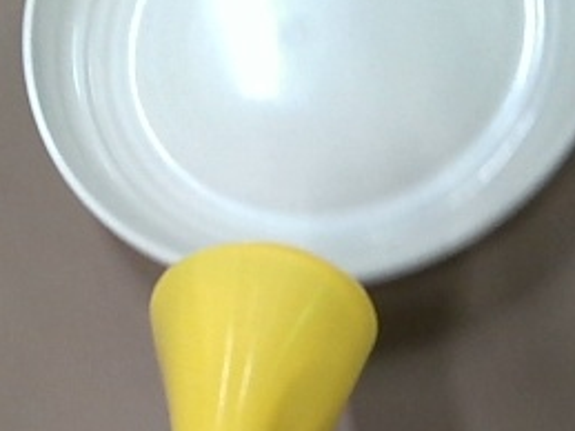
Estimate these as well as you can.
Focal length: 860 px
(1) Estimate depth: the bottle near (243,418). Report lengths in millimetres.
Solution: 138 millimetres.
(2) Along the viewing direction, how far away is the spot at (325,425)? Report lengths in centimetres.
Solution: 15.1 centimetres.
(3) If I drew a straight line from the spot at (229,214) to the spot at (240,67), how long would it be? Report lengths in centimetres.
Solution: 5.6 centimetres.
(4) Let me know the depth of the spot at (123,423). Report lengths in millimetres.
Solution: 289 millimetres.
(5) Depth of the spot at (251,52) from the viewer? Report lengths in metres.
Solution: 0.312 metres.
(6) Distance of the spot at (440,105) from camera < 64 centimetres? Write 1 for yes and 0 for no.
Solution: 1
